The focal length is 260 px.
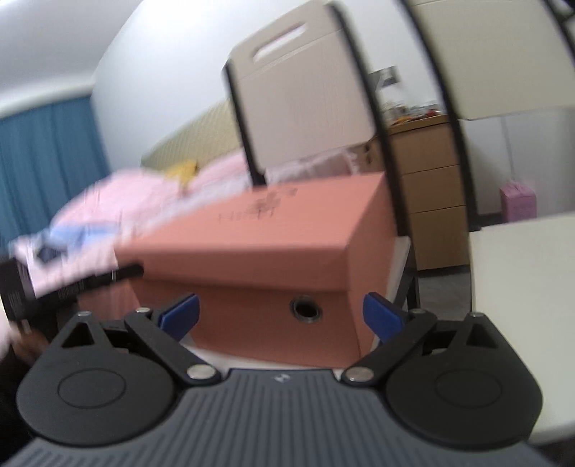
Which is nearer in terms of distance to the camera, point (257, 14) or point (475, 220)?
point (475, 220)

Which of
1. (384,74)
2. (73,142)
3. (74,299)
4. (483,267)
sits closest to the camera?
(74,299)

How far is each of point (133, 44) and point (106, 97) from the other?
0.778m

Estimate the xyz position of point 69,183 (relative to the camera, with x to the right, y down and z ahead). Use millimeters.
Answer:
(-2323, -537, 2270)

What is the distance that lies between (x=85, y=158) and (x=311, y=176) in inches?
114.20

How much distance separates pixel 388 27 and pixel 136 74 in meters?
2.134

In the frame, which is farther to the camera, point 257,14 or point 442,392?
point 257,14

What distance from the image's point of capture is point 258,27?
4.109 ft

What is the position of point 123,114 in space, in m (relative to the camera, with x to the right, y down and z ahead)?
(-1.568, -1.174, 2.187)

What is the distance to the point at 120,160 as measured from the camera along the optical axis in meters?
2.465

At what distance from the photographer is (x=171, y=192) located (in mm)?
965

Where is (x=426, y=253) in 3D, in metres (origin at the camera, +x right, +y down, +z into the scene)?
(0.544, 0.081, 0.896)

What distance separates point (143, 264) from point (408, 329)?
30.3cm

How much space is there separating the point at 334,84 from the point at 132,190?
97.1 cm

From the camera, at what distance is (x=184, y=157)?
1.786m

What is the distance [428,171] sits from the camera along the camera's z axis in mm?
790

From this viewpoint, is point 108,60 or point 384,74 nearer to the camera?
point 384,74

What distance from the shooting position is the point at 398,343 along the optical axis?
68mm

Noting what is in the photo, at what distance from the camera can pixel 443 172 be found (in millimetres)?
762

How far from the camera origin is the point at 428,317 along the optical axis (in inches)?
3.14

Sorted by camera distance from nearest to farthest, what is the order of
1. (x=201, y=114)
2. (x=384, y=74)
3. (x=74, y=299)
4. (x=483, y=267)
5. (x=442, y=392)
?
1. (x=442, y=392)
2. (x=74, y=299)
3. (x=483, y=267)
4. (x=384, y=74)
5. (x=201, y=114)

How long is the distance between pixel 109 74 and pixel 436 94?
3044 millimetres

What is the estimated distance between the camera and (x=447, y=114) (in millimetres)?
348
